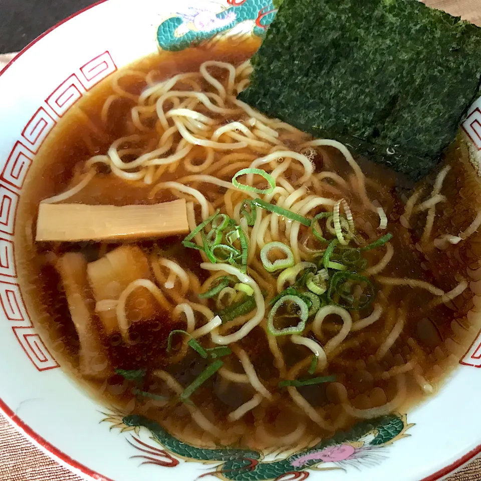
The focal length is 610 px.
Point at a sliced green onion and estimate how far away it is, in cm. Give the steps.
Pixel: (281, 212)
Edge pixels: (251, 200), (310, 223)
Span in pixels = sqrt((310 - 251)^2 + (223 - 200)^2) = 63 px
True span: about 2.4 cm
Distance from the camera = focal length * true span / span in pixels = 610 * 2.4 / 63 = 23.2 cm
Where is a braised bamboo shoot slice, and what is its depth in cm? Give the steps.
Pixel: (111, 221)
Edge pixels: (37, 224), (186, 218)
Span in pixels = sqrt((186 - 37)^2 + (224 - 218)^2) = 149 px
True span: about 5.6 cm
Distance from the camera = focal length * true span / span in pixels = 610 * 5.6 / 149 = 22.9 cm
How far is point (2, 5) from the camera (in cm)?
31.3
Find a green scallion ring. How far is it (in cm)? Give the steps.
Pixel: (345, 295)
Edge pixels: (329, 284), (375, 296)
Span in pixels = sqrt((375 - 329)^2 + (296 - 284)^2) = 48 px
True span: about 1.8 cm
Distance from the camera = focal length * true span / span in pixels = 610 * 1.8 / 48 = 22.9 cm
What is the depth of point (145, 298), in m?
0.225
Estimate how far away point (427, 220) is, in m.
0.243
